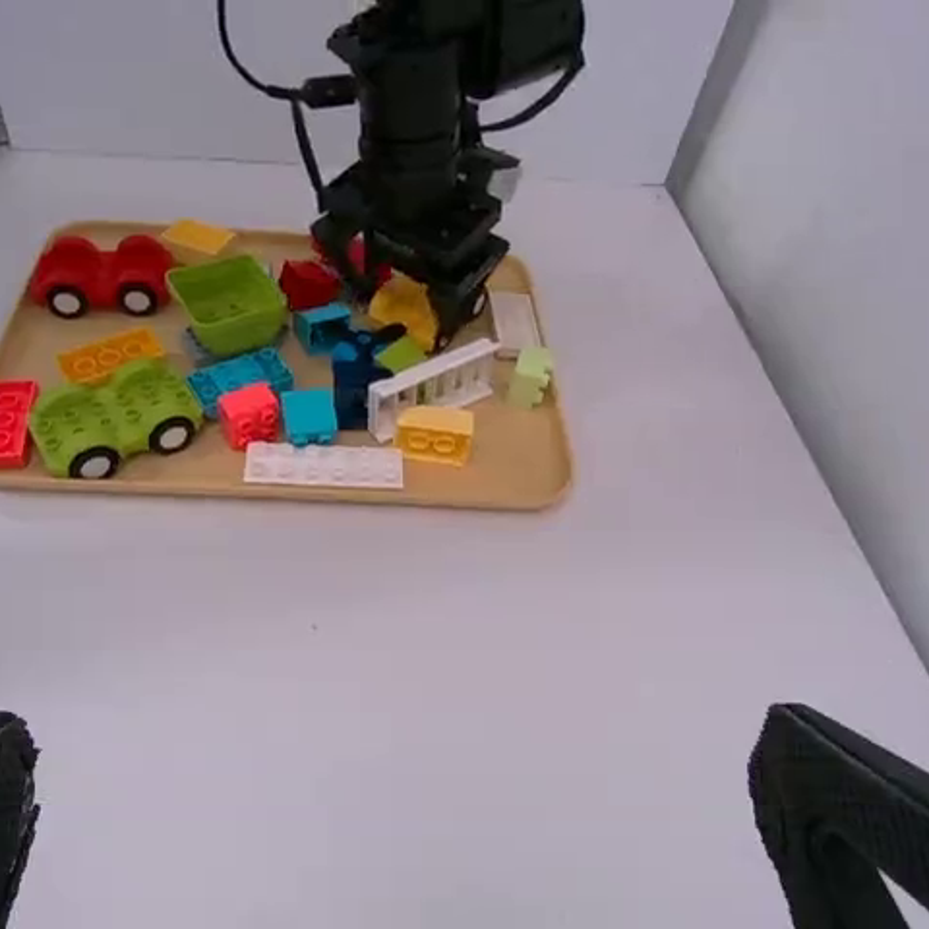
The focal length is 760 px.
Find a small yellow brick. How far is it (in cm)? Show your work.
Location: (434, 436)
Endpoints: (395, 432), (473, 437)
Apparent size = √((473 - 395)² + (437 - 432)²) = 78 px
True size ≈ 4.8 cm
Distance = focal length · true size / apparent size = 760 · 4.8 / 78 = 46.8 cm
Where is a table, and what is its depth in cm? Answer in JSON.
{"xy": [411, 620], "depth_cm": 41.7}
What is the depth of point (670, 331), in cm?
60.9
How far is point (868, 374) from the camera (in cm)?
51.7
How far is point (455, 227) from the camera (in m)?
0.457
